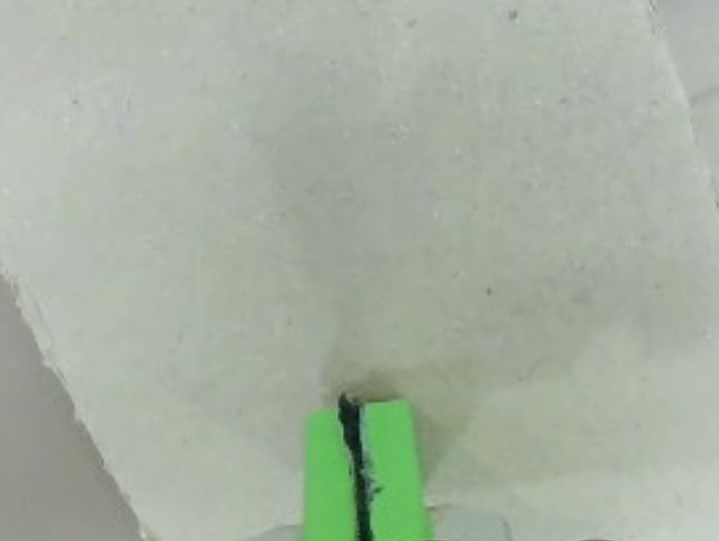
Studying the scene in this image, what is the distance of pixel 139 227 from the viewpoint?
14.5 centimetres

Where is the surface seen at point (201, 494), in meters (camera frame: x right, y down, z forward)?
(-0.027, 0.039, 0.163)

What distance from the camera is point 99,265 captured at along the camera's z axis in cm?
14.9

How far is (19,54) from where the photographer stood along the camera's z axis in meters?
0.14

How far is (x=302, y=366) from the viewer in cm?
15.2

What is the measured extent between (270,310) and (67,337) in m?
0.04

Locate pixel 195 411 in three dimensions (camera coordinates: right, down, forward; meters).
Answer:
(-0.027, 0.024, 0.157)

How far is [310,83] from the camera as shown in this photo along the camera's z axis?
13.4cm

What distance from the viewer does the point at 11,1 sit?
0.13 metres

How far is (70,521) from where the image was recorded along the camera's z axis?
11.20 inches

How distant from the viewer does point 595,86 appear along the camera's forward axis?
0.13 m

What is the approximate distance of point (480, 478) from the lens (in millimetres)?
156

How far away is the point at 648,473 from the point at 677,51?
119 millimetres

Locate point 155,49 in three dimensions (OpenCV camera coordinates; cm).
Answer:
(-2.9, -3.2, 13.4)

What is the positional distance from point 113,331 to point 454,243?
0.06 metres
